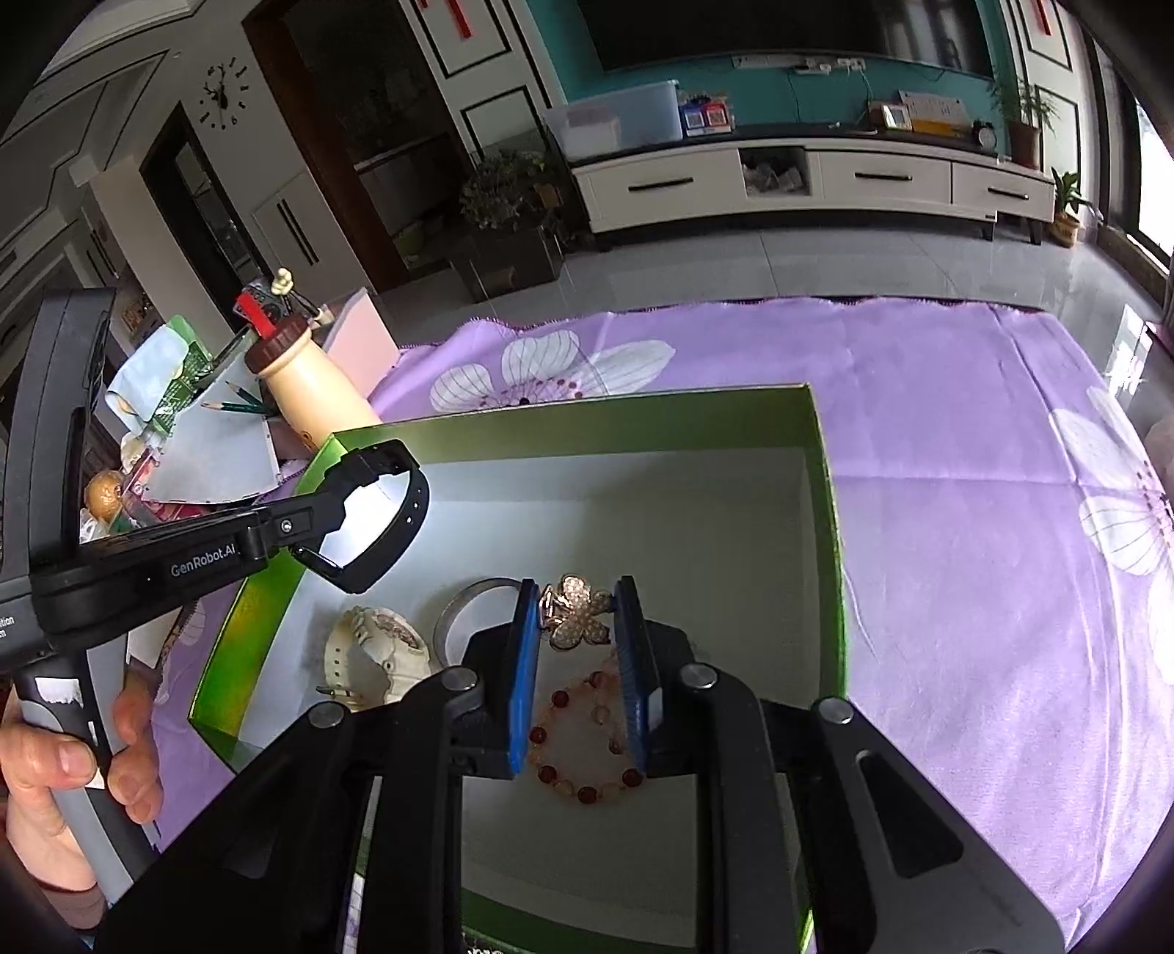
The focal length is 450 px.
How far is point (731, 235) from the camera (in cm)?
146.0
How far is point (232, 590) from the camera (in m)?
0.310
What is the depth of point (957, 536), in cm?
16.6
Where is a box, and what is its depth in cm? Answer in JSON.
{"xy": [703, 494], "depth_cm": 22.5}
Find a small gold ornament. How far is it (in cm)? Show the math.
Position in the image: (569, 607)
Edges: (575, 576), (575, 646)
Size in pixels = 646 − 576 = 70 px
True size ≈ 2.0 cm
Distance from the camera = focal length × true size ÷ size in pixels = 450 × 2.0 ÷ 70 = 12.9 cm
